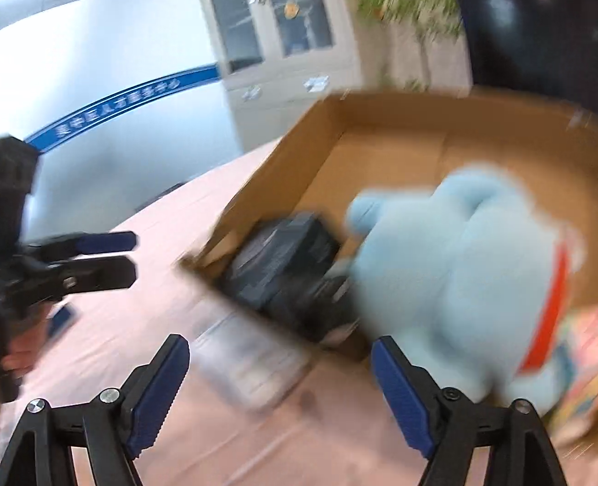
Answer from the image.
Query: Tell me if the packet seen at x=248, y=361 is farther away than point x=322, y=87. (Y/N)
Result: N
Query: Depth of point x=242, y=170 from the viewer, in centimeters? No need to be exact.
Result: 75
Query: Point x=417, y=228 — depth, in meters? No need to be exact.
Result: 0.18
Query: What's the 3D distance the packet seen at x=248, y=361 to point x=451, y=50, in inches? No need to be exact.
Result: 55
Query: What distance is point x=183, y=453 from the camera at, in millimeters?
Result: 176
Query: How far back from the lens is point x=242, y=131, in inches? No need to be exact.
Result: 59
